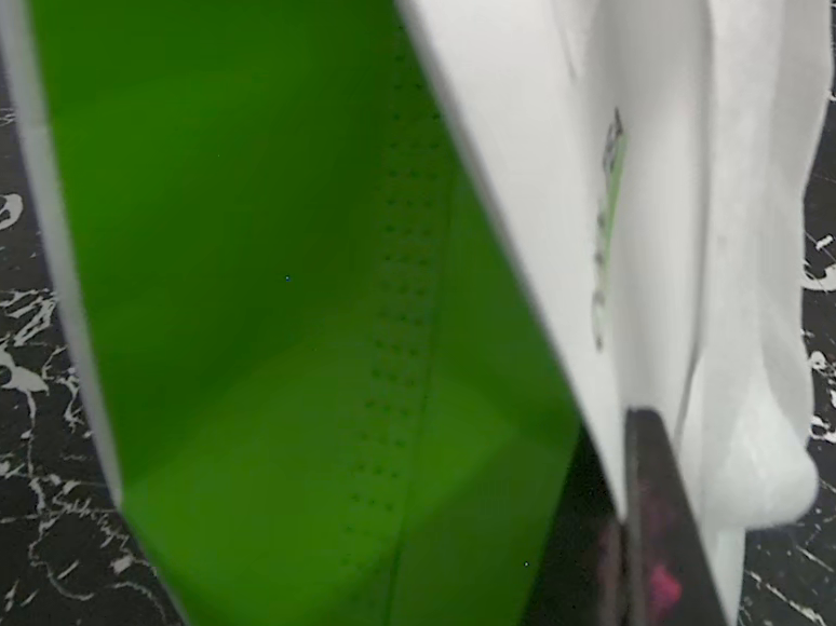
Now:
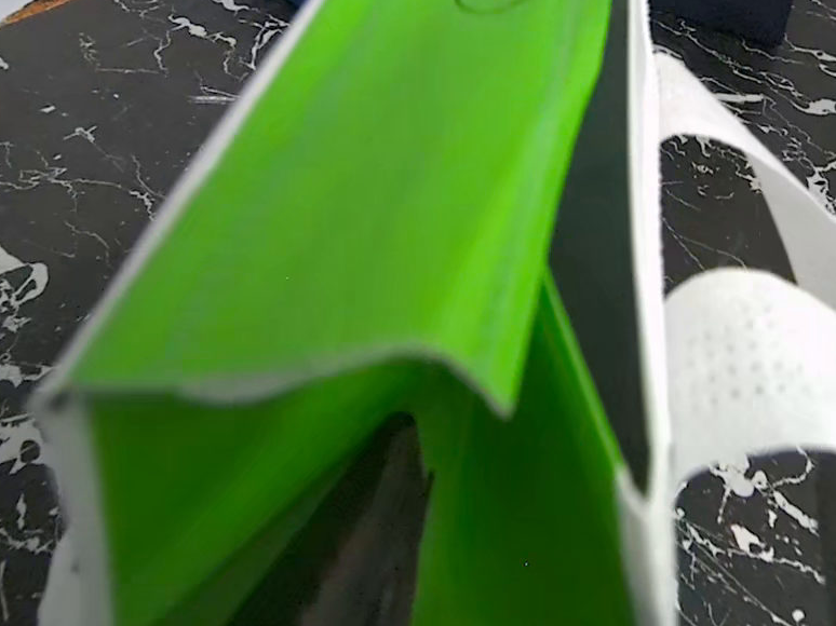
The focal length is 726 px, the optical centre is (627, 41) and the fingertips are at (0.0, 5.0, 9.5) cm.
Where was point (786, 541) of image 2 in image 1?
out of view
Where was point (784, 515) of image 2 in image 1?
out of view
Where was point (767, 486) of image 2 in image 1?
[826, 366]
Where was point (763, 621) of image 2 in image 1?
[834, 504]
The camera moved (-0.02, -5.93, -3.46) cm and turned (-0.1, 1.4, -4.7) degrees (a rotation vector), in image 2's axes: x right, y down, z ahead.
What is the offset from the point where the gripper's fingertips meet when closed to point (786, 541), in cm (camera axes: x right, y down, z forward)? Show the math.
In image 1: out of view, so can't triangulate
Depth ≈ 30.3 cm
Right of the camera ≈ 6.7 cm
Down from the camera ≈ 19.6 cm
From the fingertips = (right, down, depth) - fingertips = (6.7, 19.6, 30.3) - (0.0, 5.0, 9.5) = (6.7, 14.6, 20.8) cm
Would closing now pinch that exact spot? no
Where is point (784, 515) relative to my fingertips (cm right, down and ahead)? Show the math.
In image 1: out of view, so can't triangulate
Depth ≈ 31.2 cm
Right of the camera ≈ 6.8 cm
Down from the camera ≈ 19.1 cm
From the fingertips = (right, down, depth) - fingertips = (6.8, 19.1, 31.2) - (0.0, 5.0, 9.5) = (6.8, 14.1, 21.7) cm
Would closing now pinch that exact spot? no
